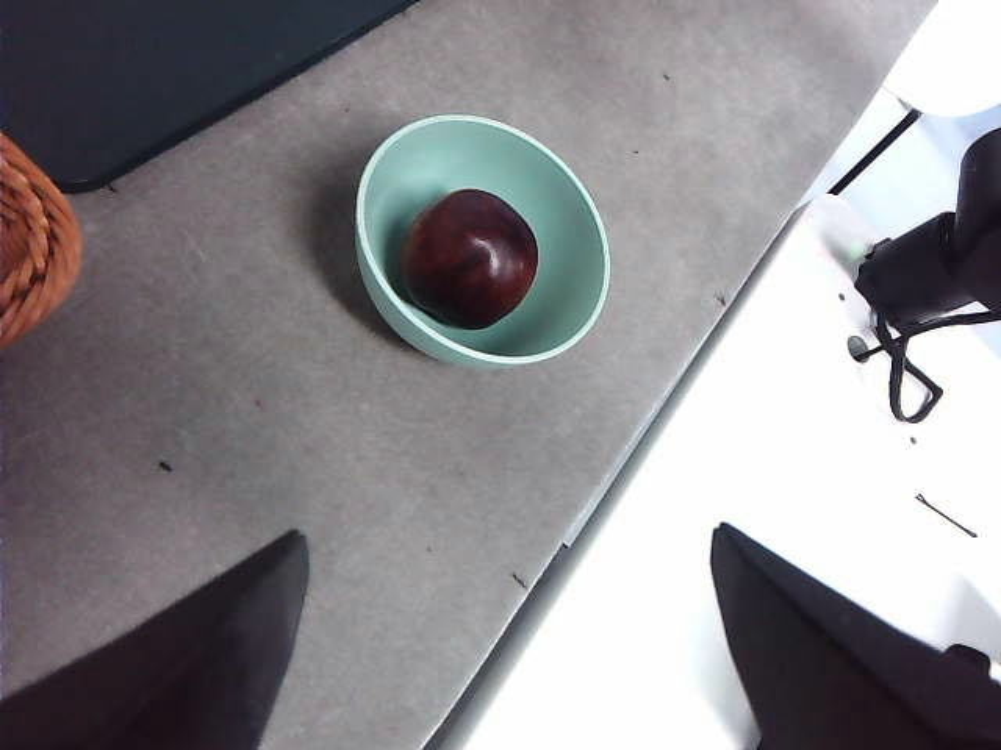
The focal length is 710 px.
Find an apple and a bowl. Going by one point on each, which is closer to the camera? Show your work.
Apple: at (471, 250), depth ≈ 30.4 cm
Bowl: at (440, 155), depth ≈ 33.9 cm
Comparison: 30.4 < 33.9
Answer: apple
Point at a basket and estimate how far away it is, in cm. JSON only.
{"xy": [39, 230], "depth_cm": 22.9}
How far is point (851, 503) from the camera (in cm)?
43.3
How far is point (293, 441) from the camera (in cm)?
30.4
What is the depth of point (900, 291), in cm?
47.0
